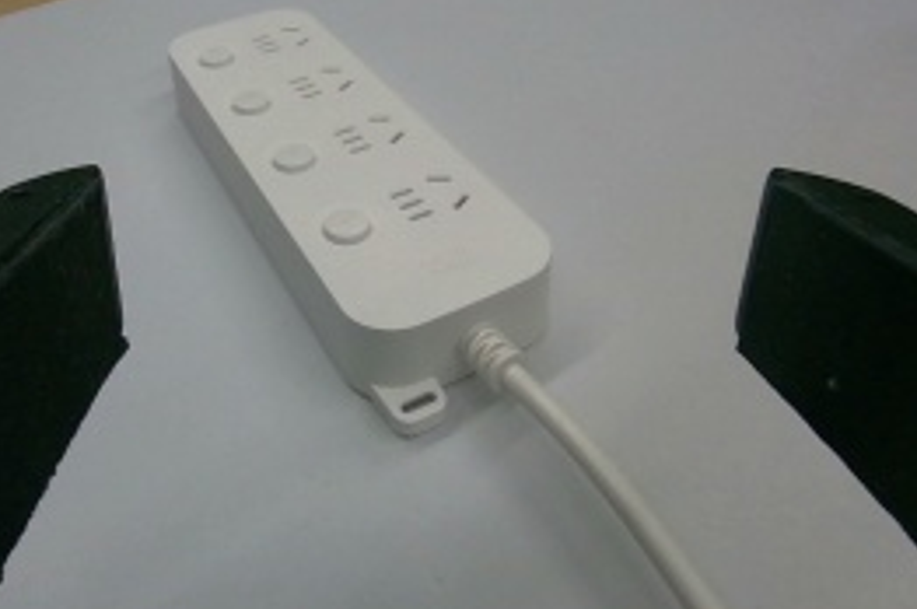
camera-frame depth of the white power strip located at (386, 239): 23 centimetres.
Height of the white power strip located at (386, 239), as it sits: 3 centimetres.
